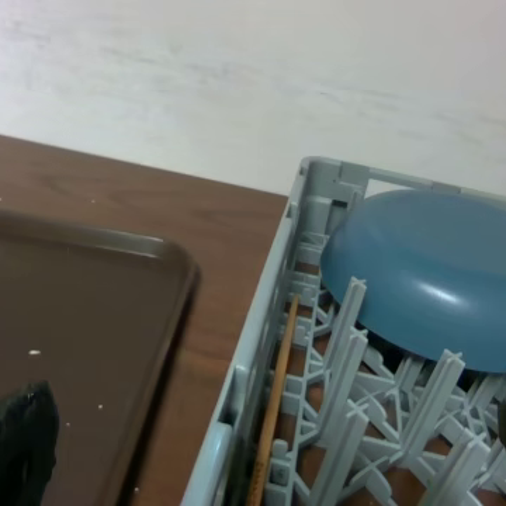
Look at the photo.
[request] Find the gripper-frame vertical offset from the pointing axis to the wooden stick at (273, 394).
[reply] 135 mm down
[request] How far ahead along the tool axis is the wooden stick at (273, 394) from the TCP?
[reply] 158 mm
